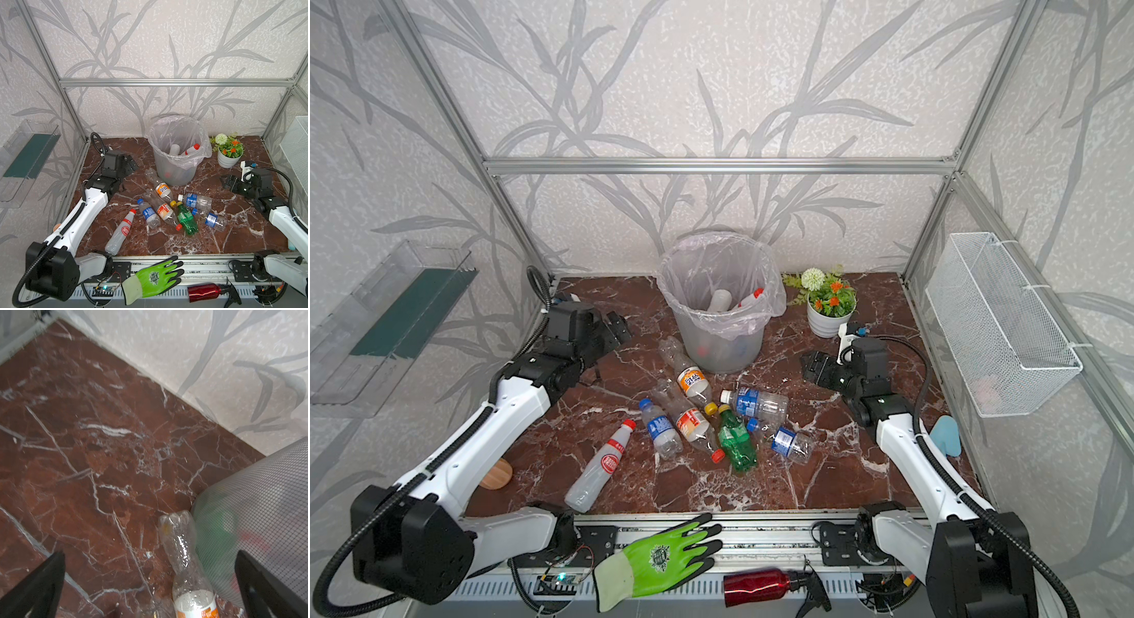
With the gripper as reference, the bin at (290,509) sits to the right.
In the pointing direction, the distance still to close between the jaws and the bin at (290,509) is 7.7 centimetres.
